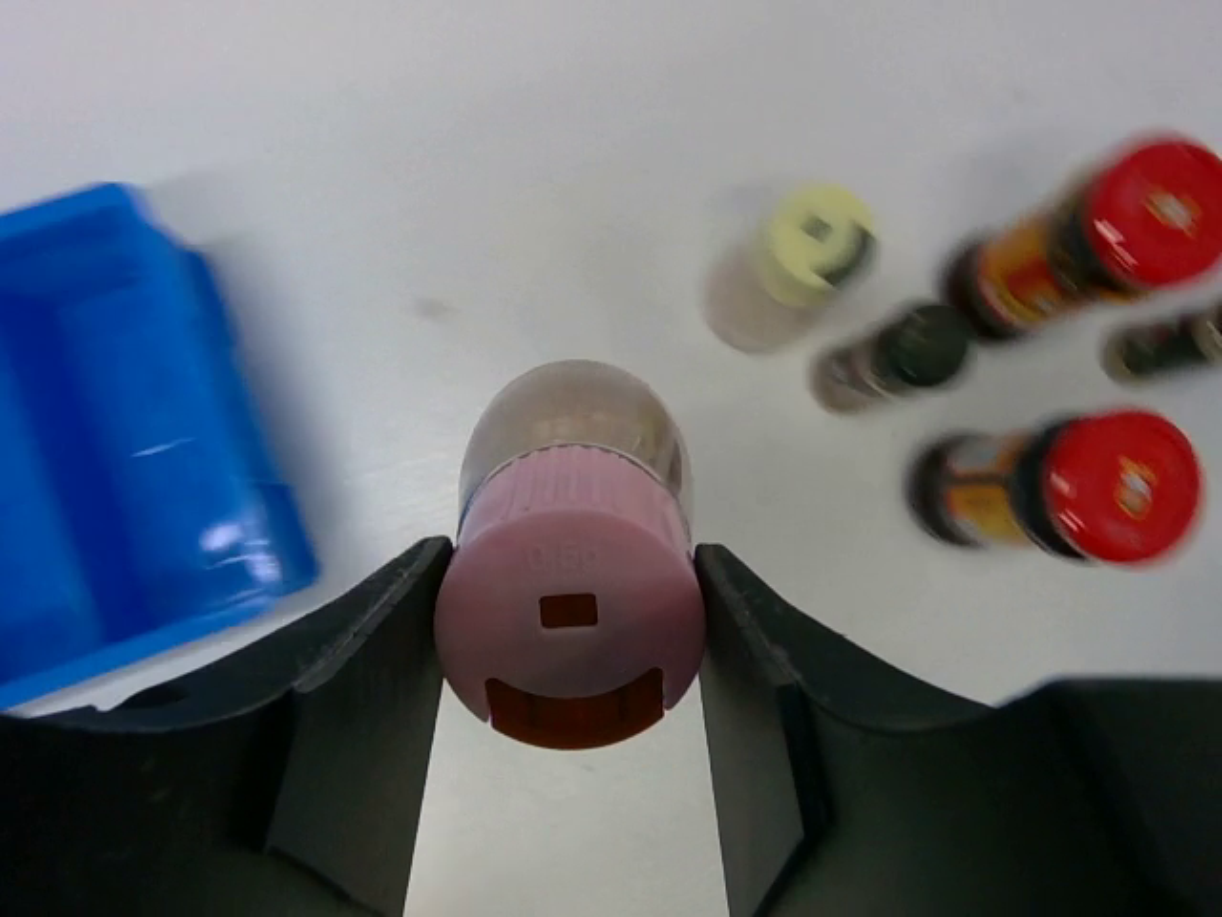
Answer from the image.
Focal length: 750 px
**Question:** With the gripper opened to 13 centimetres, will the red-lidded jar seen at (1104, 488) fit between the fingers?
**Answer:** yes

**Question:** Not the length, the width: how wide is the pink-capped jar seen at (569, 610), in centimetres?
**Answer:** Around 3.8 centimetres, I'd say.

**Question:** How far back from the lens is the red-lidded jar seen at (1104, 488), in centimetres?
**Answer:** Roughly 29.7 centimetres.

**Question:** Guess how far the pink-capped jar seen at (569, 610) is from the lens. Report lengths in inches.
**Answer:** About 4.7 inches from the camera.

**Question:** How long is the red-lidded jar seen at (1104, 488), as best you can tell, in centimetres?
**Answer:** Looks like 13.4 centimetres.

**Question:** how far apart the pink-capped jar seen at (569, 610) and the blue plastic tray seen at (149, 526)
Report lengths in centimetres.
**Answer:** I get 35.5 centimetres.

